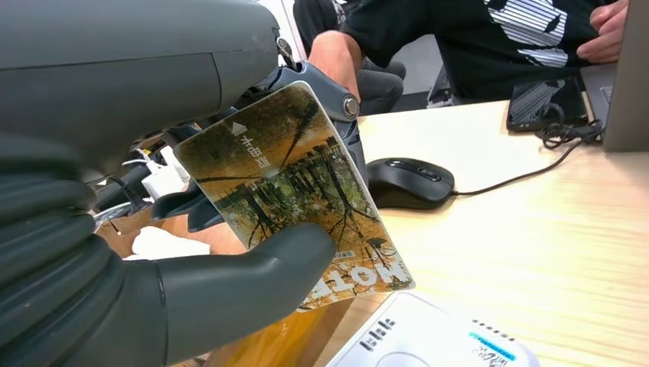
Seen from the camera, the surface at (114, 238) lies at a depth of 30.2 cm.
